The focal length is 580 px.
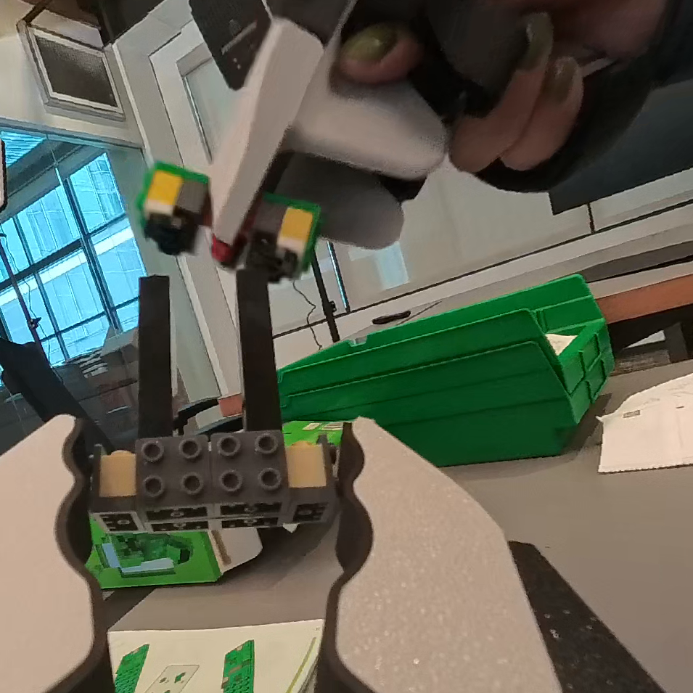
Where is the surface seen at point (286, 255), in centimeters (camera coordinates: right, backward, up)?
(-2.0, -17.9, 2.5)

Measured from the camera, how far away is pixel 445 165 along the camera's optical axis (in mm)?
4273

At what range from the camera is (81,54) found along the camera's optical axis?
3978 mm

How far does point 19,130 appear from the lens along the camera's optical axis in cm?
336.9

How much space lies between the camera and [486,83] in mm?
186

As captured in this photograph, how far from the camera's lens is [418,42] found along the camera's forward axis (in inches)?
7.35

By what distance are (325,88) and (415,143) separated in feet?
0.097

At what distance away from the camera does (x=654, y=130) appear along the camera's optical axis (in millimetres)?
2636

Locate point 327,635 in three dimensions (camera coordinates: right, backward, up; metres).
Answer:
(-0.003, -0.071, -0.037)

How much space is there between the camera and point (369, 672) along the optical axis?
0.220ft

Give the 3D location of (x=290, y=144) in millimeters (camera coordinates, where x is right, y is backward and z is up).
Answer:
(-19, -178, 55)

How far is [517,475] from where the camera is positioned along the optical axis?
520 millimetres

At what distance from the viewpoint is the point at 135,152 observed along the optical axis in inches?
174.32
